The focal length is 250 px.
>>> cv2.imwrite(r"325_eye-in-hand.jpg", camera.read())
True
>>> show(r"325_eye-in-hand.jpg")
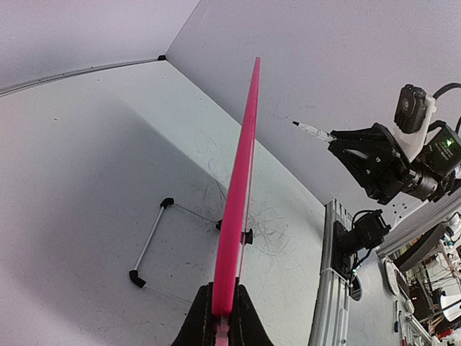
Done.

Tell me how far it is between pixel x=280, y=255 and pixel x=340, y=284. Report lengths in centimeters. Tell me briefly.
A straight line from pixel x=280, y=255 to pixel x=340, y=284 would be 20 cm long.
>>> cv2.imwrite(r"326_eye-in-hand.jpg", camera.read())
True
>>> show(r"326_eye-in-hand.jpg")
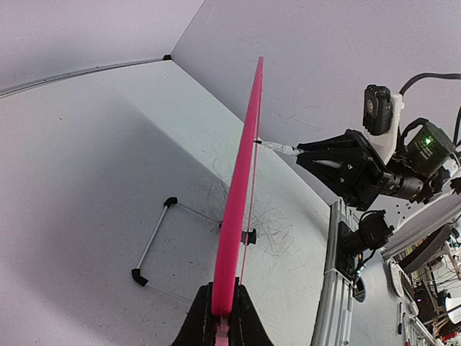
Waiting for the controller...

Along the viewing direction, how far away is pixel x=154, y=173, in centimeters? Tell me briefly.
Pixel x=154, y=173 lies at roughly 41 cm from the camera.
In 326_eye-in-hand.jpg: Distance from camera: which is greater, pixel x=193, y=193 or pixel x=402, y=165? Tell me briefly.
Ranking pixel x=193, y=193 and pixel x=402, y=165 by depth, the farther comes out as pixel x=193, y=193.
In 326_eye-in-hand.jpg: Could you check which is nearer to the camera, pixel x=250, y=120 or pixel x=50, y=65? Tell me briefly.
Checking pixel x=250, y=120 against pixel x=50, y=65, the one with less depth is pixel x=250, y=120.
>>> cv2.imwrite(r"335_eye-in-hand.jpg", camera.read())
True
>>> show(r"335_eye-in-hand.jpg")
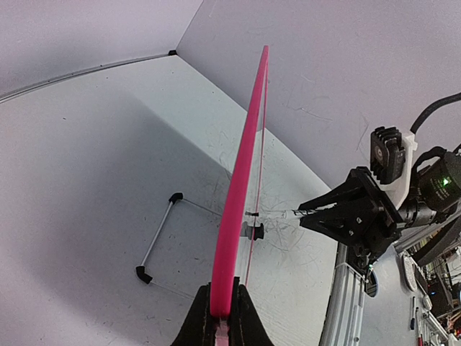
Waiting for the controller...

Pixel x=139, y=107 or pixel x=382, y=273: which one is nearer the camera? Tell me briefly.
Of pixel x=139, y=107 and pixel x=382, y=273, the camera is closer to pixel x=139, y=107.
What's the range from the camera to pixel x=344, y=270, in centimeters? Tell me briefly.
Pixel x=344, y=270 lies at roughly 49 cm from the camera.
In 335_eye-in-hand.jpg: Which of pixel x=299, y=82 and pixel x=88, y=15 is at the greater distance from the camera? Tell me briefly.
Comparing pixel x=88, y=15 and pixel x=299, y=82, the more distant object is pixel x=299, y=82.
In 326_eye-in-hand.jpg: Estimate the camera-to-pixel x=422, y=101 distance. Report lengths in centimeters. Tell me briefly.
From where the picture was taken, pixel x=422, y=101 is about 52 cm away.
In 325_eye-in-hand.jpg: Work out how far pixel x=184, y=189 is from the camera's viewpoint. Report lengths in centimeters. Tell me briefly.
In camera coordinates, pixel x=184, y=189 has a depth of 43 cm.
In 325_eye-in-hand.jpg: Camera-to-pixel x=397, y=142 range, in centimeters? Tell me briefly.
Measured from the camera, pixel x=397, y=142 is 26 cm away.
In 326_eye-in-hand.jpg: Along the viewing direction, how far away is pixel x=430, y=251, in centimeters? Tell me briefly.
Pixel x=430, y=251 appears at a camera distance of 87 cm.
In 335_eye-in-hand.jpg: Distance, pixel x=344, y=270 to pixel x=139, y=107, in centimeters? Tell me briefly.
Pixel x=344, y=270 and pixel x=139, y=107 sit about 59 cm from each other.
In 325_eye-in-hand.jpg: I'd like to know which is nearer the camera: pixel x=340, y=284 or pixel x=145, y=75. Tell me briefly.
Depth-wise, of pixel x=340, y=284 and pixel x=145, y=75, the nearer is pixel x=340, y=284.
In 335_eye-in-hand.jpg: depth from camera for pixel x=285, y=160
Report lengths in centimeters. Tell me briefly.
From where the picture was taken, pixel x=285, y=160 is about 66 cm away.
